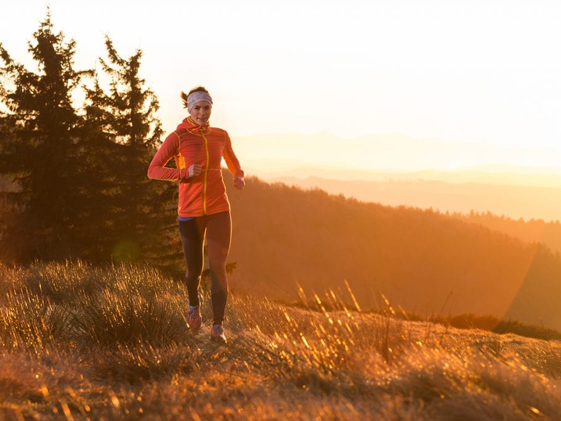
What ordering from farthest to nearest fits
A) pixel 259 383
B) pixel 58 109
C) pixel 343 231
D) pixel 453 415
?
pixel 343 231, pixel 58 109, pixel 259 383, pixel 453 415

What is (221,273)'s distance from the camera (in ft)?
21.1

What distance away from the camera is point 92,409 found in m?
3.73

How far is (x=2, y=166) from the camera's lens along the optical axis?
75.8 feet

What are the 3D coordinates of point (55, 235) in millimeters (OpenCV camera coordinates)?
(-7624, 855, 22984)

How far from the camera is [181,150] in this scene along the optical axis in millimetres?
6375

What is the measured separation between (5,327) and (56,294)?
357 cm

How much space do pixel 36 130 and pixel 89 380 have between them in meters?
20.4

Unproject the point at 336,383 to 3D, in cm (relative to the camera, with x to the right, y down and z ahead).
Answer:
(31, 97, 378)

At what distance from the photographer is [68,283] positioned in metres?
9.68

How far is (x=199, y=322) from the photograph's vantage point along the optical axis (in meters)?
6.70

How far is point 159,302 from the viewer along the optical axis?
6892 mm

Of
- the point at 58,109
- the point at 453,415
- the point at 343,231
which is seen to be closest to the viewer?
the point at 453,415

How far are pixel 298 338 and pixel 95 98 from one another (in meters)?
19.7

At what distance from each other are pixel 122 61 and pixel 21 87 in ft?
11.8

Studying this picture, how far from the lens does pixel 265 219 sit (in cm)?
6075

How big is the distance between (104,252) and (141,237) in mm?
1375

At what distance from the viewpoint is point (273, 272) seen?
178ft

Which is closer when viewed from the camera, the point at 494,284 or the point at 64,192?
the point at 64,192

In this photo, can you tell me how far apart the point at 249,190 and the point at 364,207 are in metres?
13.5

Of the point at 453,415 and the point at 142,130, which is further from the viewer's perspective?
the point at 142,130

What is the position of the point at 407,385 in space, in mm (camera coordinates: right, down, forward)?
(677, 929, 3579)

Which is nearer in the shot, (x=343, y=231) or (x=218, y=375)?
(x=218, y=375)
